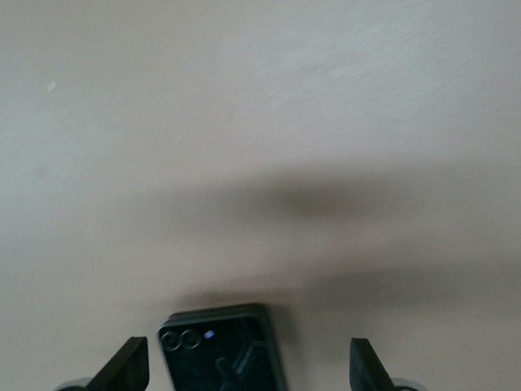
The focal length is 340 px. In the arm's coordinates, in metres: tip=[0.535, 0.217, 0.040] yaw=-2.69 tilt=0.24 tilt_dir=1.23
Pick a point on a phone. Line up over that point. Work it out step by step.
Phone: pixel (220, 351)
Where the gripper would land: (268, 297)
Gap right in the picture ≈ -0.027 m
Gap up in the picture ≈ -0.031 m
Picture right, in the arm's axes = (cos(yaw), sin(yaw)) = (cos(-2.69), sin(-2.69)) = (-0.900, -0.436)
Picture up, in the arm's axes = (-sin(yaw), cos(yaw)) = (0.436, -0.900)
Move = gap right × picture right + gap up × picture up = -0.027 × (-0.900, -0.436) + (-0.031) × (0.436, -0.900) = (0.011, 0.040) m
Goal = tip + move = (0.535, 0.217) + (0.011, 0.040) = (0.546, 0.257) m
Distance to move = √(0.011² + 0.040²) = 0.041 m
Lined up to begin with (within 0.02 m)? 0.041 ≥ 0.02, so no
